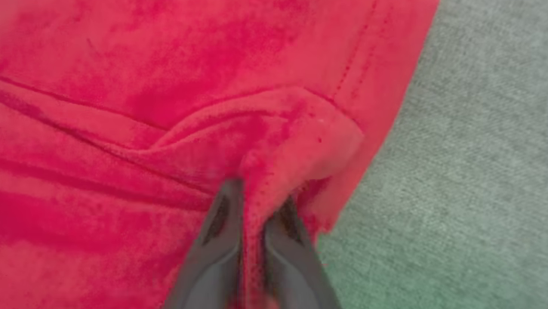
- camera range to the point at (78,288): 10 centimetres
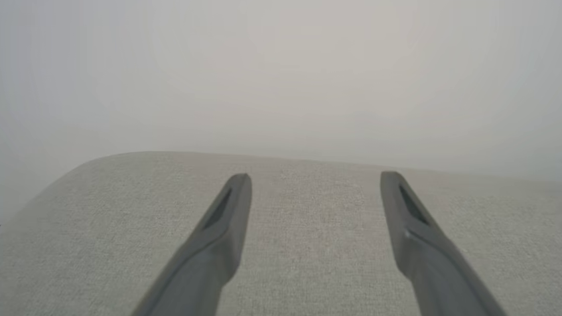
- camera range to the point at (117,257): 30 centimetres
